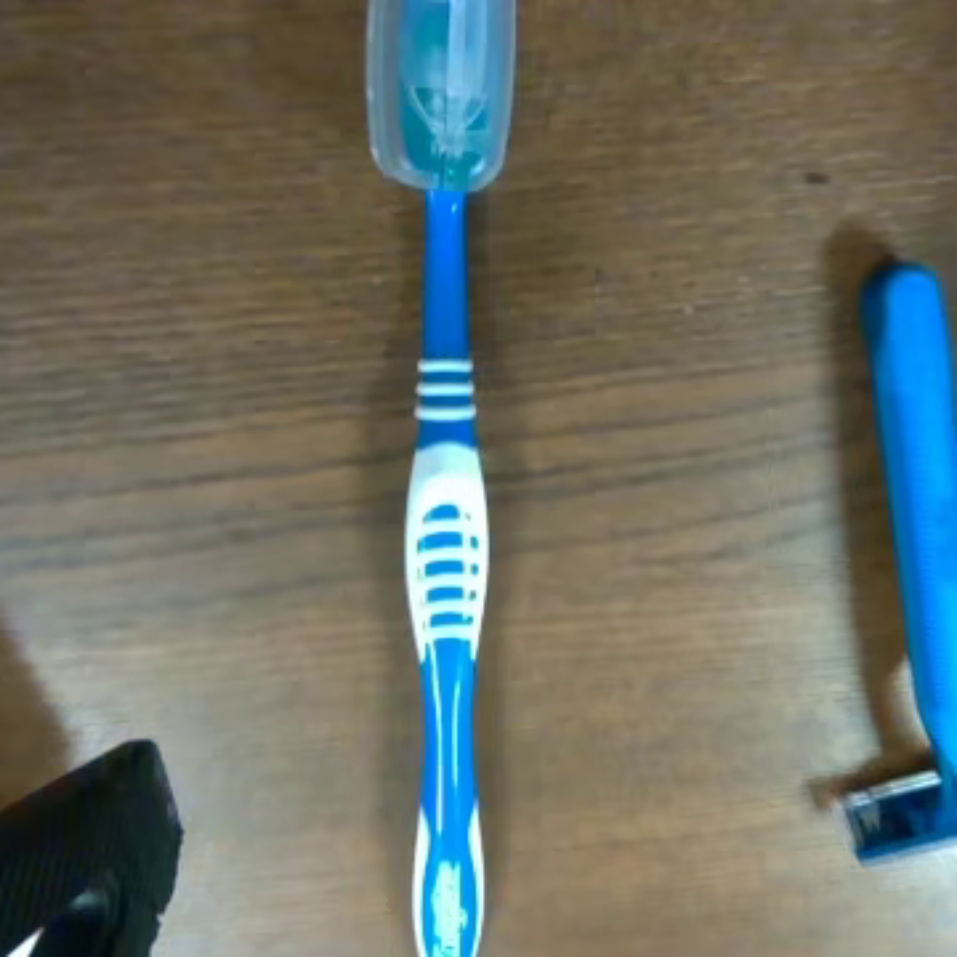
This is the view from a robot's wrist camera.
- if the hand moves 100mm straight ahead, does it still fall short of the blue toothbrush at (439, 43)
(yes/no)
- no
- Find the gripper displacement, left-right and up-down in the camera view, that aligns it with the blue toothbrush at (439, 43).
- left by 19mm, then up by 74mm
